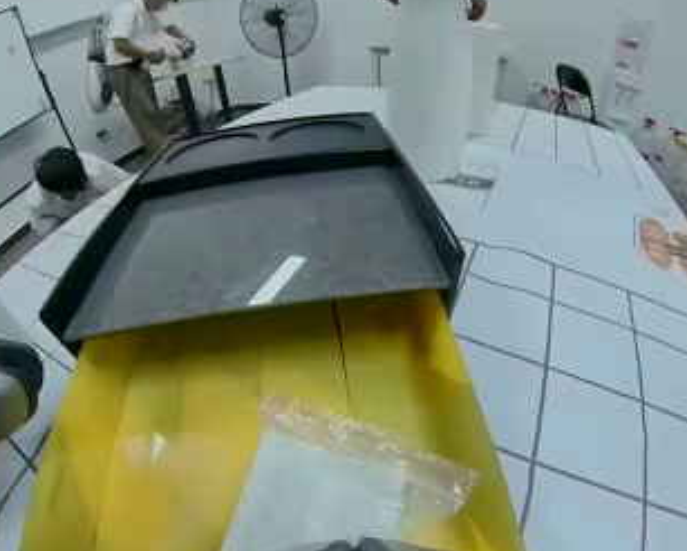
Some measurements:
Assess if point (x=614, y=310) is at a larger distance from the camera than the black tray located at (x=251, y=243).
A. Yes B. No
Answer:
A. Yes
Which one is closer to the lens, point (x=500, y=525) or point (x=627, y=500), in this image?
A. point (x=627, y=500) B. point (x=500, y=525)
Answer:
B. point (x=500, y=525)
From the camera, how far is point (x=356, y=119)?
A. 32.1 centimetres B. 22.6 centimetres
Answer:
A. 32.1 centimetres
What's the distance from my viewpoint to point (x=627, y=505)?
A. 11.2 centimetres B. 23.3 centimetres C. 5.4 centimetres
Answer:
A. 11.2 centimetres
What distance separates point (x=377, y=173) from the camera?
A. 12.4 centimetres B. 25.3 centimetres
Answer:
B. 25.3 centimetres
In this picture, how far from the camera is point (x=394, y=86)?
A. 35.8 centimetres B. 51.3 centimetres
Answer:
A. 35.8 centimetres
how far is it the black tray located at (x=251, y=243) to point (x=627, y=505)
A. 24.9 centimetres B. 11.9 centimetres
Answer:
A. 24.9 centimetres
